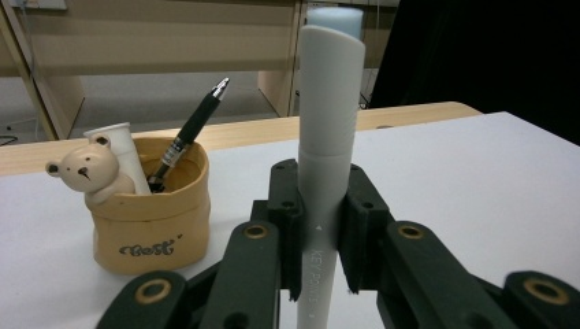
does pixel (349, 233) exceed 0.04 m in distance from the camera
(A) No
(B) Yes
B
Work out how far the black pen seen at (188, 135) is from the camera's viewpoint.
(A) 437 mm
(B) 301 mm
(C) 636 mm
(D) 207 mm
D
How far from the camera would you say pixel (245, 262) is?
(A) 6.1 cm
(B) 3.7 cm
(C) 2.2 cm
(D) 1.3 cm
A
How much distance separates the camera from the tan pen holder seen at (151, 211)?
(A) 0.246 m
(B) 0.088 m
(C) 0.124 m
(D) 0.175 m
D
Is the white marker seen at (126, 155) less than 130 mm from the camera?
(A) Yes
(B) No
B
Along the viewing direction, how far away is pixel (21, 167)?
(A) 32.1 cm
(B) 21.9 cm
A
